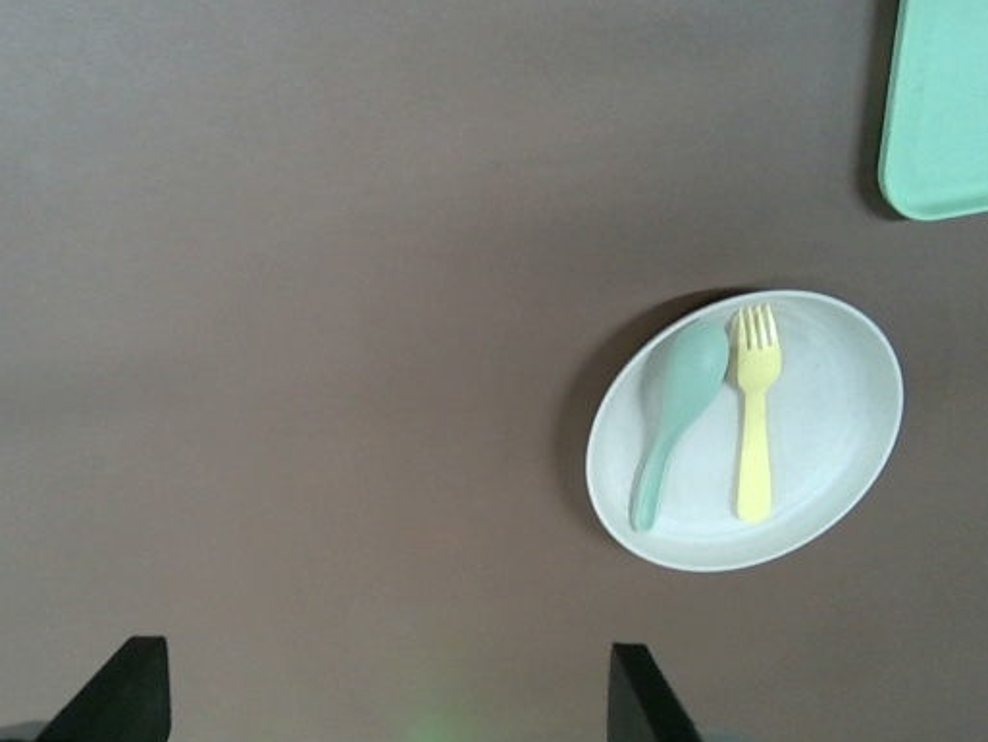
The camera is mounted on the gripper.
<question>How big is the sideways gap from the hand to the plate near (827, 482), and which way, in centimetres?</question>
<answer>right by 27.1 centimetres</answer>
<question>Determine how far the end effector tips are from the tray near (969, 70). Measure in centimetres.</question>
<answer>about 43.2 centimetres</answer>
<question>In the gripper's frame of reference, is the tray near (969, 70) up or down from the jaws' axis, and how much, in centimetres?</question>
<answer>up by 21.5 centimetres</answer>
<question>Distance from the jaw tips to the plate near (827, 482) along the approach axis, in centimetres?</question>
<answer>about 33.3 centimetres</answer>
